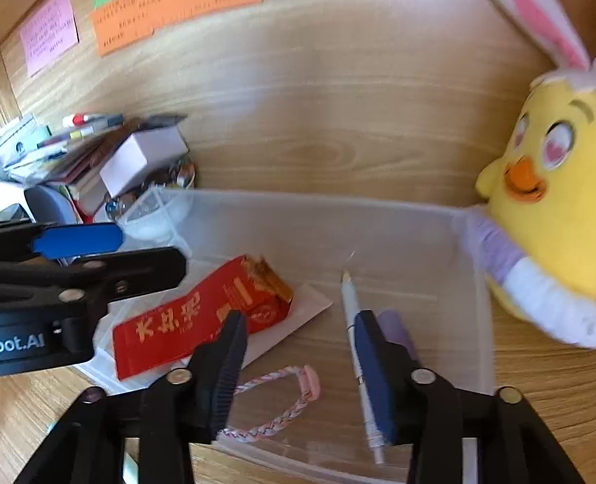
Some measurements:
Checking: how far is pixel [401, 62] from my camera right now (cm)?
Answer: 20.7
Seen from the camera, which is farther off, pixel [150, 253] or pixel [281, 284]?
Answer: pixel [281, 284]
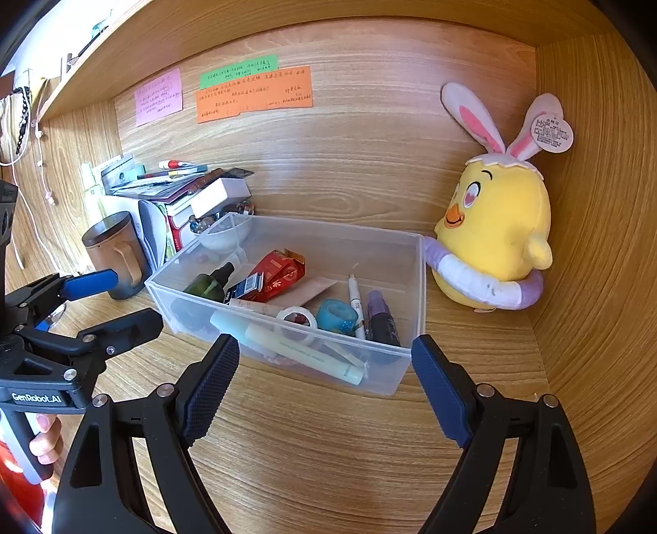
Checking: how far is pixel [338, 59] from my camera right now (cm)?
Answer: 25.0
Seen from the camera, which is farther off, pixel [264, 293] or pixel [217, 104]?
Answer: pixel [217, 104]
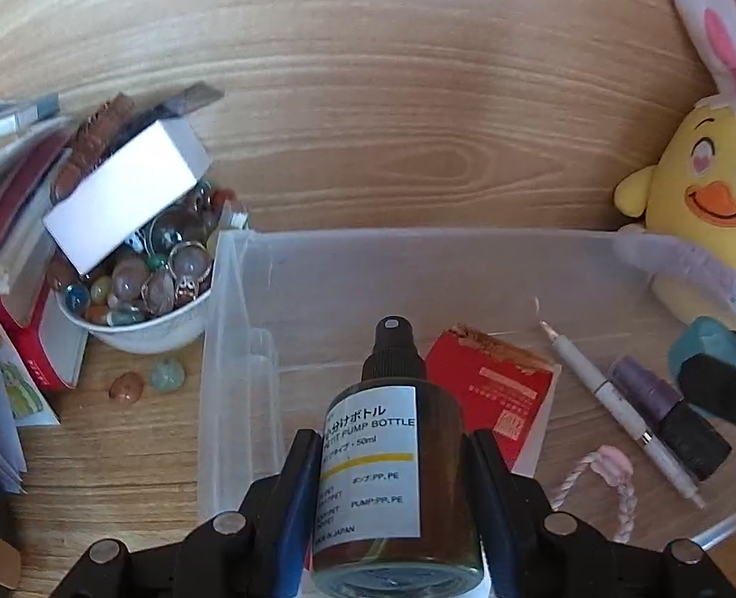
Checking: how far is pixel [497, 376] from my camera right now (cm)?
Answer: 16.8
Seen from the camera, which is farther off, pixel [259, 261] or pixel [586, 566]?
Answer: pixel [259, 261]
